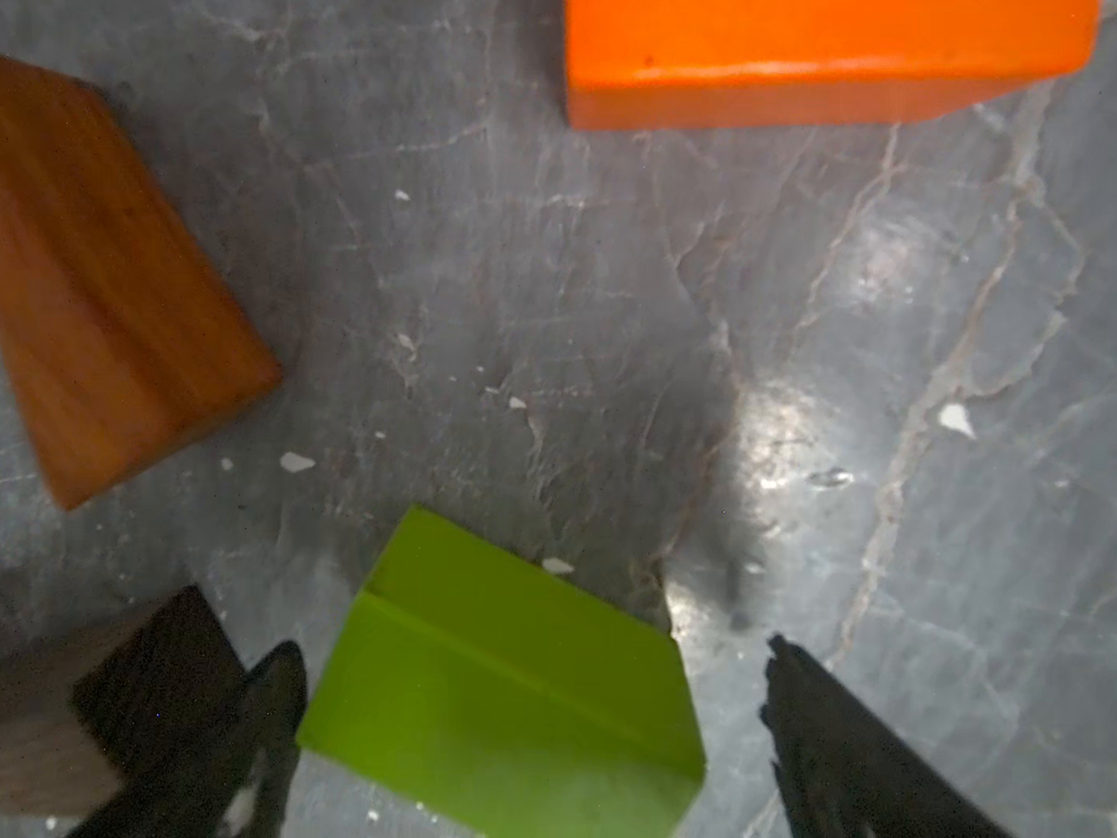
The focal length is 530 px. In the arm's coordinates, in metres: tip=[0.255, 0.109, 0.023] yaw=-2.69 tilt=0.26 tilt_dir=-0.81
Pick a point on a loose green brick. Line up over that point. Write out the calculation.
Loose green brick: at (497, 700)
Going straight down, the gripper lands at: (550, 667)
Offset right in the image ≈ -0.007 m
Offset up in the image ≈ 0.003 m
Image right, in the arm's axes = (cos(yaw), sin(yaw)) = (cos(-2.69), sin(-2.69)) = (-0.900, -0.436)
Image up, in the arm's axes = (-sin(yaw), cos(yaw)) = (0.436, -0.900)
Move = offset right × image right + offset up × image up = -0.007 × (-0.900, -0.436) + 0.003 × (0.436, -0.900) = (0.008, 0.000) m
Target = tip + move = (0.255, 0.109) + (0.008, 0.000) = (0.263, 0.109) m
Distance to move = √(0.008² + 0.000²) = 0.008 m
Already lined up (within 0.02 m)? 0.008 < 0.02, so yes
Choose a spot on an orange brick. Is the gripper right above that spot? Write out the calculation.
Orange brick: at (826, 1)
Going straight down, the gripper lands at: (550, 667)
Offset right in the image ≈ 0.033 m
Offset up in the image ≈ 0.096 m
Image right, in the arm's axes = (cos(yaw), sin(yaw)) = (cos(-2.69), sin(-2.69)) = (-0.900, -0.436)
Image up, in the arm's axes = (-sin(yaw), cos(yaw)) = (0.436, -0.900)
Move = offset right × image right + offset up × image up = 0.033 × (-0.900, -0.436) + 0.096 × (0.436, -0.900) = (0.012, -0.101) m
Target = tip + move = (0.255, 0.109) + (0.012, -0.101) = (0.267, 0.008) m
Distance to move = √(0.012² + (-0.101)²) = 0.102 m
Lined up (within 0.02 m)? 0.102 ≥ 0.02, so no
